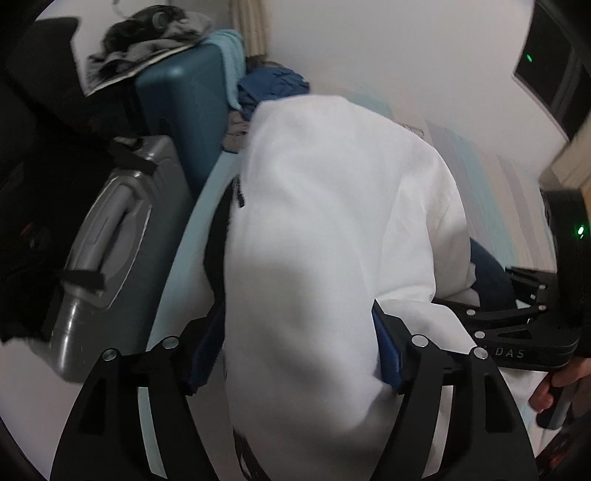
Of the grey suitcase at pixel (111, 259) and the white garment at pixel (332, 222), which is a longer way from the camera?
grey suitcase
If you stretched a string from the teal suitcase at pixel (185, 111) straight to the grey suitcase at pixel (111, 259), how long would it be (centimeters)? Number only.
28.7
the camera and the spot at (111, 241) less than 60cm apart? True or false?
True
